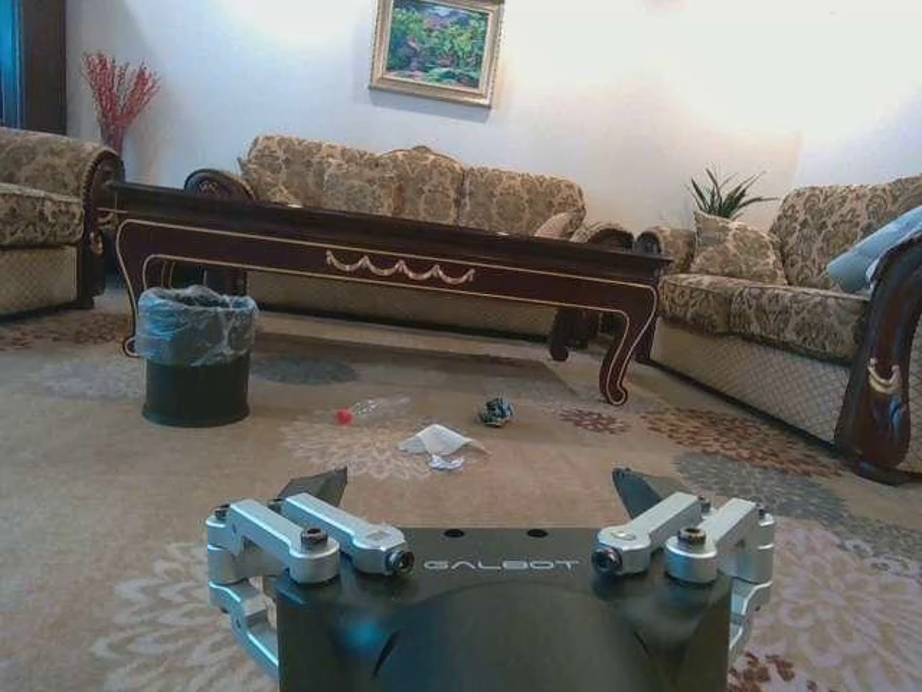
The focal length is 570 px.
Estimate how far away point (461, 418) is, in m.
1.543
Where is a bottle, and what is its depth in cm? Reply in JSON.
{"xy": [372, 410], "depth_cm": 139.4}
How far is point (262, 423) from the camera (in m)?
1.313
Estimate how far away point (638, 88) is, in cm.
375.3
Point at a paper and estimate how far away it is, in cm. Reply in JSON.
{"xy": [440, 440], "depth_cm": 125.3}
